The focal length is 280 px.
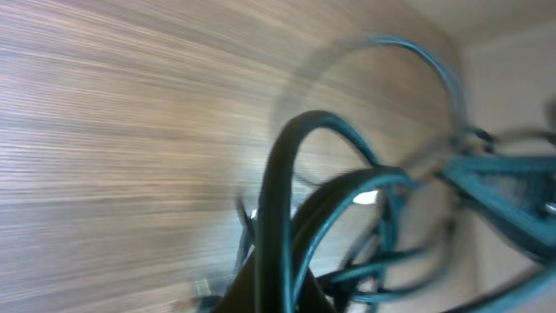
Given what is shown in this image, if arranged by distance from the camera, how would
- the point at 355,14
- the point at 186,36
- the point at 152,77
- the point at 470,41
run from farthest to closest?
the point at 470,41, the point at 355,14, the point at 186,36, the point at 152,77

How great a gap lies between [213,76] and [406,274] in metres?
0.461

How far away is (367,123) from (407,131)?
13.4 centimetres

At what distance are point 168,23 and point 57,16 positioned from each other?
87mm

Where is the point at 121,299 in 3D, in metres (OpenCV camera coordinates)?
(-0.127, 0.114, 0.225)

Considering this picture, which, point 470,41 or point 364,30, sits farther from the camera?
point 470,41

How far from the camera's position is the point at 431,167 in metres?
0.591

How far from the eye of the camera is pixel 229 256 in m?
0.287

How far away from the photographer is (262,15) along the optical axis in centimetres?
34.1

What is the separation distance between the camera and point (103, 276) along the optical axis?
0.718 feet

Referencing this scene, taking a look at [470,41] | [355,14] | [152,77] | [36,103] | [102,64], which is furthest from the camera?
[470,41]

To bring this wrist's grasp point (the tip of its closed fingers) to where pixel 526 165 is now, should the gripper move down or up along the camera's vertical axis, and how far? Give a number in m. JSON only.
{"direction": "up", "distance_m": 0.029}

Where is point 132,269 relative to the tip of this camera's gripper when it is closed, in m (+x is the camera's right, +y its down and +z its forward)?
(-0.120, 0.059, 0.136)

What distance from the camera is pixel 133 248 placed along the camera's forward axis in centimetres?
23.3

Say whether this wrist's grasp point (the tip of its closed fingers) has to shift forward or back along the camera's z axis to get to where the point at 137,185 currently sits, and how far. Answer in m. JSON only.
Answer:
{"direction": "forward", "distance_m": 0.144}

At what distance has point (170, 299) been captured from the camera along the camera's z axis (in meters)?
0.248

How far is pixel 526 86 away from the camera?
67.0 centimetres

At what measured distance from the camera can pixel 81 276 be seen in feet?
0.689

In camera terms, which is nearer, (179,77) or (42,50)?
(42,50)

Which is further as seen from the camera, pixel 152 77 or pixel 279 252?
pixel 152 77

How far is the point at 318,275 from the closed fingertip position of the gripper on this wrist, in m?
0.297

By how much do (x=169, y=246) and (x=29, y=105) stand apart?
0.152 meters

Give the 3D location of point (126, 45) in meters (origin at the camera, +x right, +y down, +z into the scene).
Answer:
(-0.132, -0.097, 0.243)

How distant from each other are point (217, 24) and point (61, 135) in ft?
0.602

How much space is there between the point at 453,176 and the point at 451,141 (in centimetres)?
56.1

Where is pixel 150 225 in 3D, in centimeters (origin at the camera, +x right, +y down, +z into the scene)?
(-11.1, 5.9, 24.3)

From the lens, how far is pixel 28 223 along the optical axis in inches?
7.65
